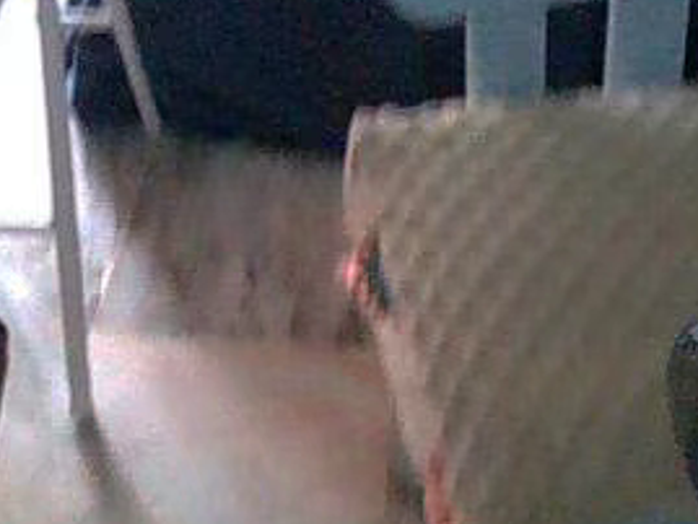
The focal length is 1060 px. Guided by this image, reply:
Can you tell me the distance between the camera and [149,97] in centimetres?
113.4

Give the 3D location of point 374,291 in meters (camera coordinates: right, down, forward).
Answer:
(0.013, 0.016, 0.559)

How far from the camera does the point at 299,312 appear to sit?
1.015m

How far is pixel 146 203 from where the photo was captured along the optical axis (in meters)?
1.119

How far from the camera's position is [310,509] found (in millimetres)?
885

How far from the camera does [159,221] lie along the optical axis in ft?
3.611

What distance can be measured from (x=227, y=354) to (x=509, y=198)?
49.4 centimetres

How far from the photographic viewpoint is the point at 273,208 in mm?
1106

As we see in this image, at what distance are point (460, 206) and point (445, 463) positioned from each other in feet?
0.448

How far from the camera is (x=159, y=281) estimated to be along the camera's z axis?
1.047m

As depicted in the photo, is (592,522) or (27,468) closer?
(592,522)

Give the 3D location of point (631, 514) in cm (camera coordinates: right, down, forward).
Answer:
(12.5, 11.3, 47.5)

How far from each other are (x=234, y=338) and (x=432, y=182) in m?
0.473

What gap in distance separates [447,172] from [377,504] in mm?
407

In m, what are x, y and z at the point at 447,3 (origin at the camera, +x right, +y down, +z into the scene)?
(0.053, -0.141, 0.586)

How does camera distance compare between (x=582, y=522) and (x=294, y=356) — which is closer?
(x=582, y=522)

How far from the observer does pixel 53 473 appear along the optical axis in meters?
0.909

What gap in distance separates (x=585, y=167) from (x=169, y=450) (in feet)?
1.652

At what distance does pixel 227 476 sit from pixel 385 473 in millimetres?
136

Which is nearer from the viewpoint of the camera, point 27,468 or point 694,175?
point 694,175

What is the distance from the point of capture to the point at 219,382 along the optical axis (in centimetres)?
96.5
